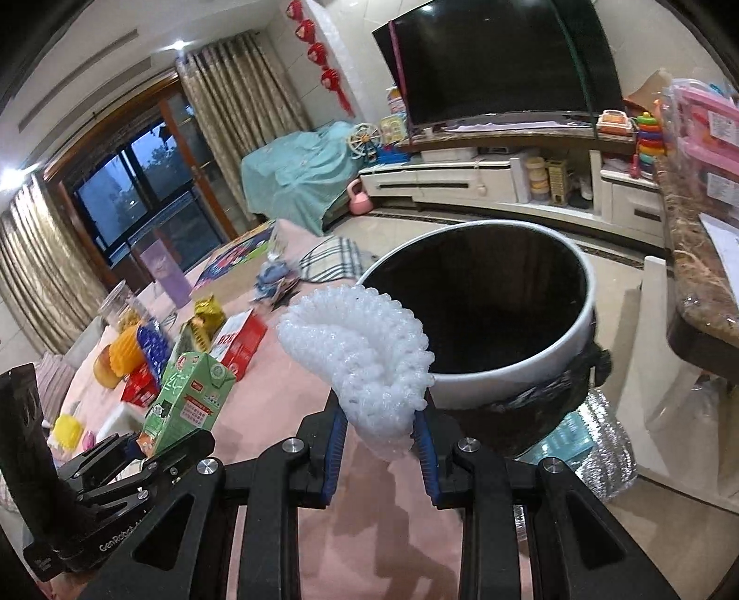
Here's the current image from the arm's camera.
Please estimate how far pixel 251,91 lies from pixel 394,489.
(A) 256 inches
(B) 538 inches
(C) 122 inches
(C)
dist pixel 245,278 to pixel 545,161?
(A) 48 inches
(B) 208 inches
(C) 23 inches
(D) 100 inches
(A)
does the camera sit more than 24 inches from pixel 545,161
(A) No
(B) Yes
(B)
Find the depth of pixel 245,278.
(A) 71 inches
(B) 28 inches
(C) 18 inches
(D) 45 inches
(C)
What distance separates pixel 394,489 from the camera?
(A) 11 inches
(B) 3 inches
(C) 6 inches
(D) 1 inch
(C)
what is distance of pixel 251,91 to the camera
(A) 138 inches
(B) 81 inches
(B)
